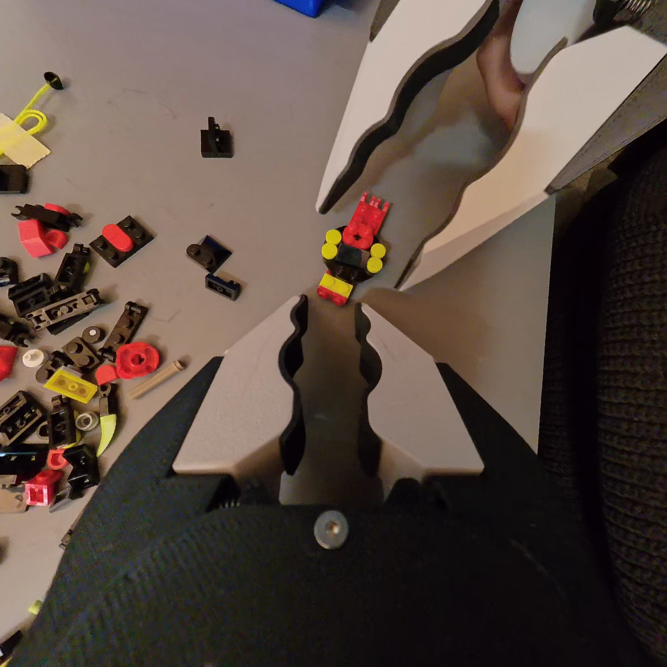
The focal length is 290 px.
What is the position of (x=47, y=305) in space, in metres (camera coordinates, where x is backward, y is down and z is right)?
(-0.135, -0.013, -0.130)

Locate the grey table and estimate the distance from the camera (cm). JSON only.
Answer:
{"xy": [252, 79], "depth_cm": 18.0}

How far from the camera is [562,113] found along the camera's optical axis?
0.090 metres

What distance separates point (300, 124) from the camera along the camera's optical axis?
17.8 cm

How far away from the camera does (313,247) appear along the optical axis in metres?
0.162

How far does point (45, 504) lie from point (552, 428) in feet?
0.791

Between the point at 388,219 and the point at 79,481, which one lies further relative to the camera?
the point at 388,219

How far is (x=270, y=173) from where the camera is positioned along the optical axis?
0.552 feet

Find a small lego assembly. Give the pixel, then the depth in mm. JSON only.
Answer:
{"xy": [352, 253], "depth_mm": 146}

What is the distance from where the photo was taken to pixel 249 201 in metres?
0.163

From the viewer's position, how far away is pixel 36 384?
0.131m

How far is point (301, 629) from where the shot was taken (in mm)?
40

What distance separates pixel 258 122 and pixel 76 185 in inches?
4.10

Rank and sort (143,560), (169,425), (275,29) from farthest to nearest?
(275,29)
(169,425)
(143,560)

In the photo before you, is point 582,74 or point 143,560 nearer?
point 143,560

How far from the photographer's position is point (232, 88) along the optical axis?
177 millimetres

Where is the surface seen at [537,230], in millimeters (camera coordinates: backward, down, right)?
(-183, -66, 130)

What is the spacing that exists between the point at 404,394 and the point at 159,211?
157mm

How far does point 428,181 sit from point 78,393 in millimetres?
216
